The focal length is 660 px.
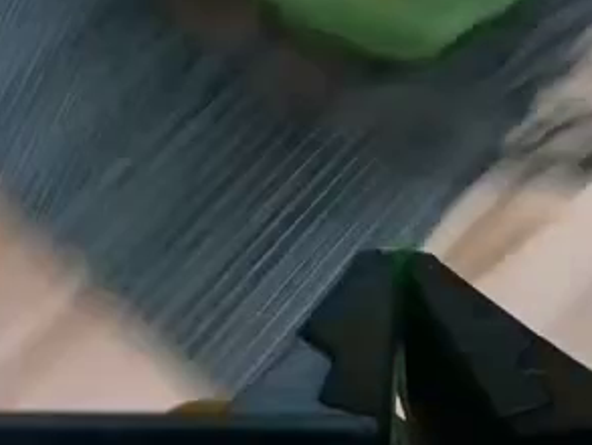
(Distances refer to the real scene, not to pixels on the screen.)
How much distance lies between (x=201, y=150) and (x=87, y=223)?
1.84 inches

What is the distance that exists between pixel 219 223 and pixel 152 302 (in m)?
0.037

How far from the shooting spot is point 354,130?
270mm

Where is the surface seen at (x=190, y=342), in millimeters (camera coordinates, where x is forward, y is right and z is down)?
(251, -38, 44)

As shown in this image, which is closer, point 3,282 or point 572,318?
point 3,282

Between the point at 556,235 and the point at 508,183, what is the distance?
4.7 cm

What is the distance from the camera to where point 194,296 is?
0.249m

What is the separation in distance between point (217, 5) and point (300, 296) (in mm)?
118

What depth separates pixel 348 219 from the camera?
27.4 centimetres

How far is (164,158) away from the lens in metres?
0.237

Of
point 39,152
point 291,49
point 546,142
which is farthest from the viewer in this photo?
point 546,142

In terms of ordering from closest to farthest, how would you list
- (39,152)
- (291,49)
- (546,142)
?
(39,152)
(291,49)
(546,142)

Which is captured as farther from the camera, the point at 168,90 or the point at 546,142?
the point at 546,142

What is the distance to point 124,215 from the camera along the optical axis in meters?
0.234

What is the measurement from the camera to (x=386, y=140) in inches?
10.96

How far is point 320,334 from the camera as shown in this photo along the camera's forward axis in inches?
2.98

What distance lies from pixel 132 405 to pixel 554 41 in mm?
257

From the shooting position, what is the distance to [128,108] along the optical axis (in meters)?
0.229

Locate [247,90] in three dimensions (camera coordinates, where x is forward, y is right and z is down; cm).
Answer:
(24.8, -1.8, -5.0)

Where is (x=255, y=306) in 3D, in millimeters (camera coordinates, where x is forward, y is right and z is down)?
(260, -15, 32)

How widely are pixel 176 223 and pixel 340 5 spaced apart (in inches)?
3.86

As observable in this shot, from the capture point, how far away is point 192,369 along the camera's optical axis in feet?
0.828

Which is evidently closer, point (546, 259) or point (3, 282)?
point (3, 282)
